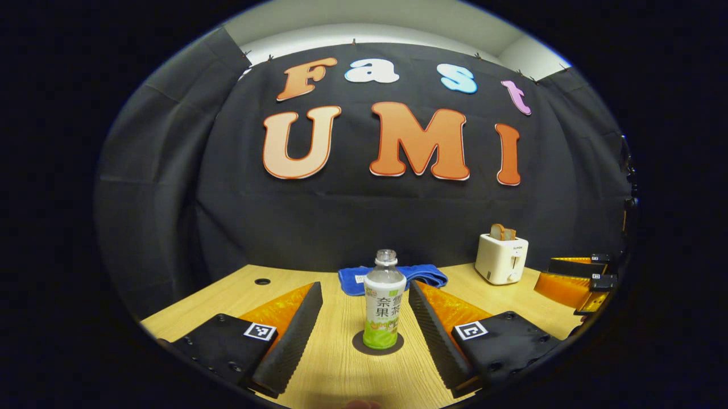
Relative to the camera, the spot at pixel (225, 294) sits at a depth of 33.2 cm.
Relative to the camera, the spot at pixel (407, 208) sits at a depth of 56.3 cm.
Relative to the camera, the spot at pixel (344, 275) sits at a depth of 54.3 cm.
